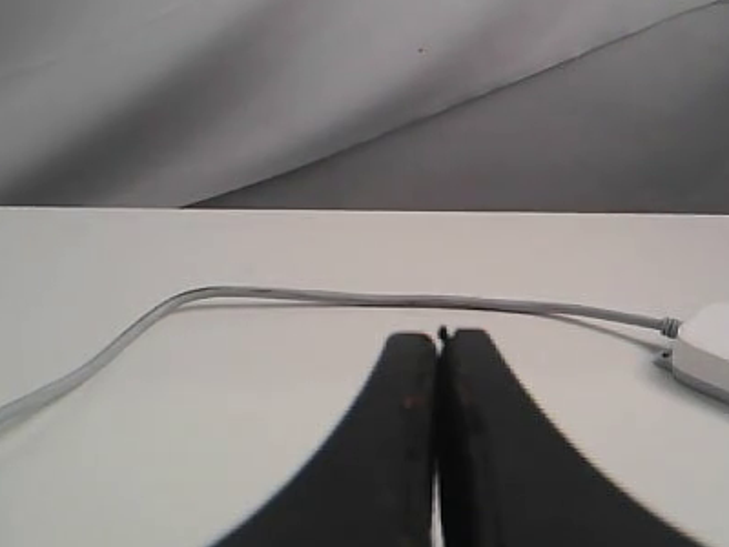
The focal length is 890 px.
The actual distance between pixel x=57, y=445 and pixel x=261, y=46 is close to 0.543 m.
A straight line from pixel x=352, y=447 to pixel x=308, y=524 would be 0.015 m long.
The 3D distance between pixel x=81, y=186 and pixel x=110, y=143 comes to 0.056 m.
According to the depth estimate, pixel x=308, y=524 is 0.073 m from the camera.
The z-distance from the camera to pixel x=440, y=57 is 0.942 m.
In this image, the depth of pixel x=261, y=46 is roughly 0.903 m.
